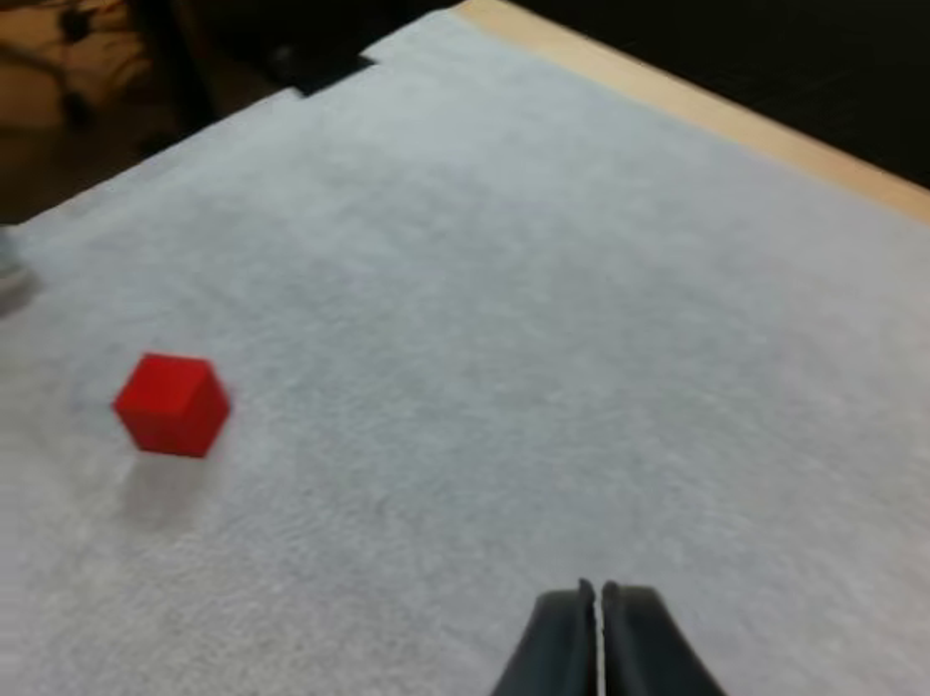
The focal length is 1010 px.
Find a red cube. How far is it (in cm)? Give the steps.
Pixel: (172, 403)
Edge pixels: (116, 398), (229, 411)
Size in the image = √((229 - 116)² + (411 - 398)²) = 114 px
True size ≈ 5.9 cm
Distance from the camera = focal length × true size / size in the image = 1010 × 5.9 / 114 = 52.3 cm
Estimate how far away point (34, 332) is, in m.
0.63
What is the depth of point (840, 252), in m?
0.64
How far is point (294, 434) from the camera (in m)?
0.56
